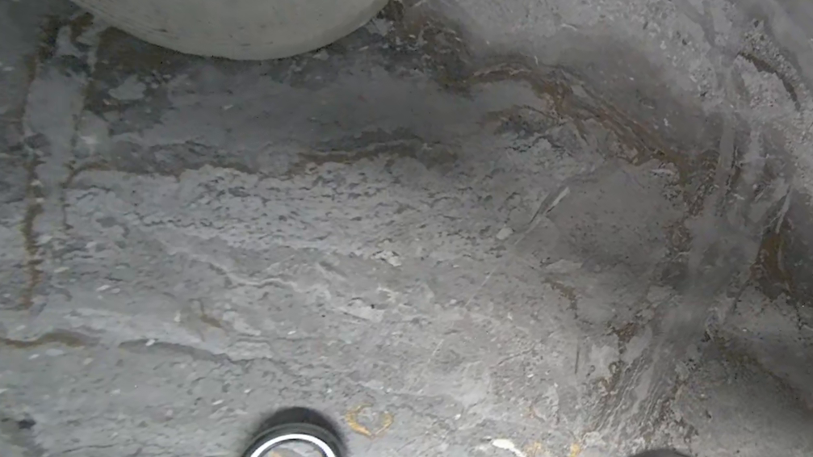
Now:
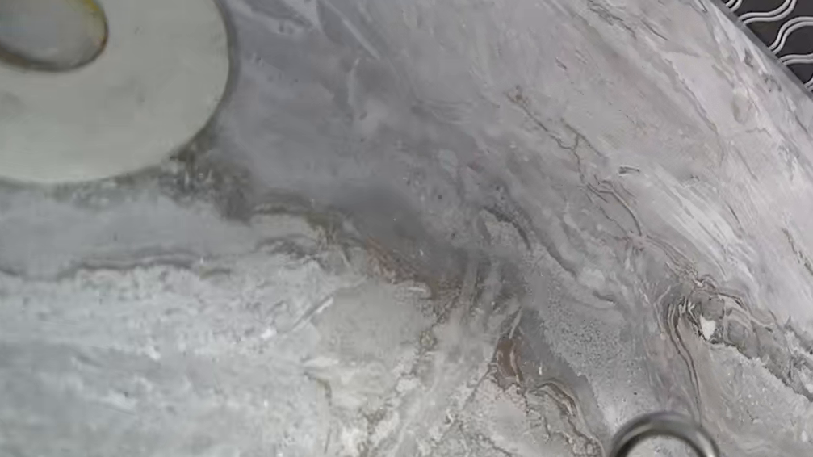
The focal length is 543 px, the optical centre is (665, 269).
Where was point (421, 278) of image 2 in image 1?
[667, 157]
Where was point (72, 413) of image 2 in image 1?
[326, 327]
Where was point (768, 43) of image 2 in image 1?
out of view
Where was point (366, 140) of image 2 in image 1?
out of view
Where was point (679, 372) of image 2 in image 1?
out of view
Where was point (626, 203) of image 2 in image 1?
out of view
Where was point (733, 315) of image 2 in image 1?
out of view
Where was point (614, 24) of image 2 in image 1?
out of view
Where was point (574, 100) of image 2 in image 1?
out of view
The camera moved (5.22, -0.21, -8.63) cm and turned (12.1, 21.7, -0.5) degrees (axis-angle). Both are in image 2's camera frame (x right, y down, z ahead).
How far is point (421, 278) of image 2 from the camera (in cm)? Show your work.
In image 1: (667, 157)
Lens distortion: small
With the camera's turn undone = (667, 157) rotated by (-12.1, -21.7, 0.5) degrees = (453, 270)
Disparity in x = 453 − 421 = 32 px
Pixels from centre = 453 − 665 = -212 px
Depth = (focal length × move right − pixels from centre × move ahead) / disparity = (543 × 5.22 − (-212) × (-8.63)) / 32 = (2834.46 − 1829.56) / 32 = 1004.9 / 32 = 31.4 cm
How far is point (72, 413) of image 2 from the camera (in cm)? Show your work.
In image 1: (326, 327)
Lens distortion: small
With the camera's turn undone = (326, 327) rotated by (-12.1, -21.7, 0.5) degrees = (-116, 498)
Disparity in x = -116 − 72 = -188 px
Pixels from centre = -116 − 665 = -781 px
Depth = (focal length × move right − pixels from centre × move ahead) / disparity = (543 × 5.22 − (-781) × (-8.63)) / (-188) = (2834.46 − 6740.03) / (-188) = -3905.57 / (-188) = 20.8 cm
